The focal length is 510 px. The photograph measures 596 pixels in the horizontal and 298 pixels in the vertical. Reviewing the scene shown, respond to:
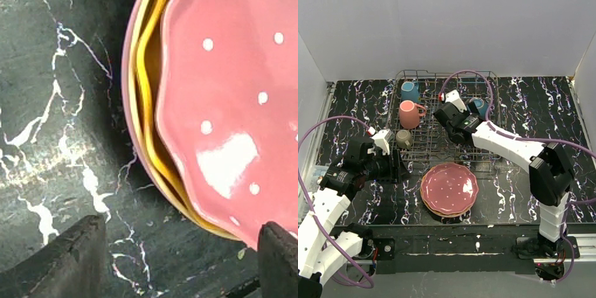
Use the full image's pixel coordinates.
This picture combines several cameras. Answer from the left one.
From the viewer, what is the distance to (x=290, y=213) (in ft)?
0.982

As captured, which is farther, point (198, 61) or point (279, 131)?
point (279, 131)

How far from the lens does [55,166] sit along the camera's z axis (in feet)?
0.949

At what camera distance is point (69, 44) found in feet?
0.932

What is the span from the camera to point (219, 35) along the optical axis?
0.881 feet

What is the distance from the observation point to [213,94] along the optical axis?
27.0cm

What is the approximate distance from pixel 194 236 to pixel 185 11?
0.494 ft

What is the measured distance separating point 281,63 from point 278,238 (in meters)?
0.185

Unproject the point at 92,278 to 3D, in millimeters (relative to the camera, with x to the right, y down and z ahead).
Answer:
(-14, 33, 130)

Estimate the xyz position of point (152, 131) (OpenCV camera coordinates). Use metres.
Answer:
(0.002, -0.009, 0.254)

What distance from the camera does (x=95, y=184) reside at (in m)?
0.301

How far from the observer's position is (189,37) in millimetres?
261

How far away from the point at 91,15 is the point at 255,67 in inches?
3.75

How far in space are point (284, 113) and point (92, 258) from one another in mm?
190

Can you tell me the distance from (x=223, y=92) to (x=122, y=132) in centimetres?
6.7

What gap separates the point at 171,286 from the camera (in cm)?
33.3

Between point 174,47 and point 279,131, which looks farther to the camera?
point 279,131

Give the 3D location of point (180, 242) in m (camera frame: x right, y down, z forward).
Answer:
(0.021, 0.062, 0.331)

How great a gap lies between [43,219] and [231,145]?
0.374 feet

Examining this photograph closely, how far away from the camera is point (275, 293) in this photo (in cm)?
11.4
